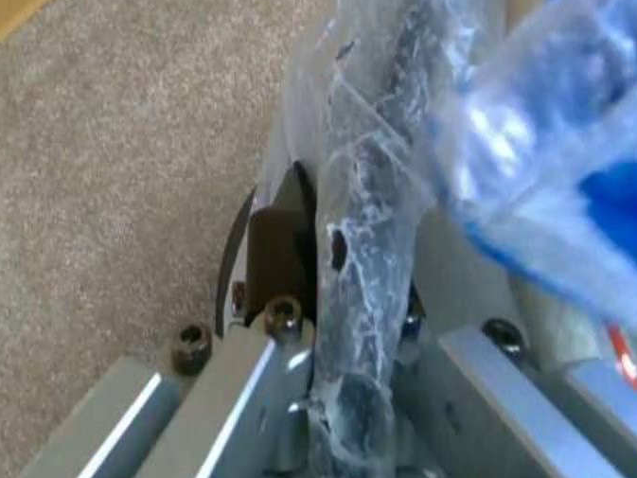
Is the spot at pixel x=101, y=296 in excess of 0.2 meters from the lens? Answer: Yep
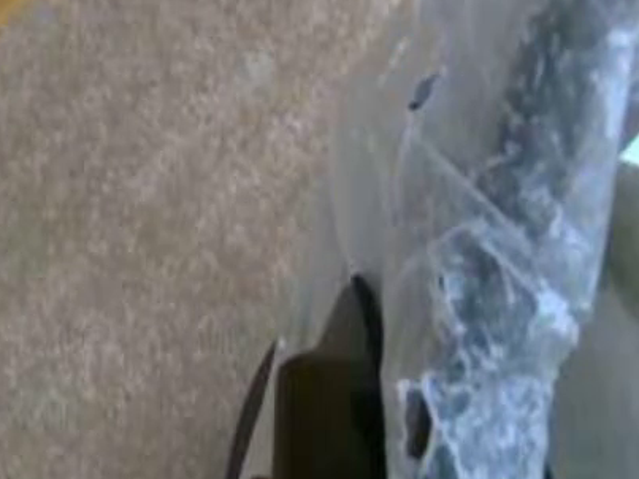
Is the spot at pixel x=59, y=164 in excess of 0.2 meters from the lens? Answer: Yep
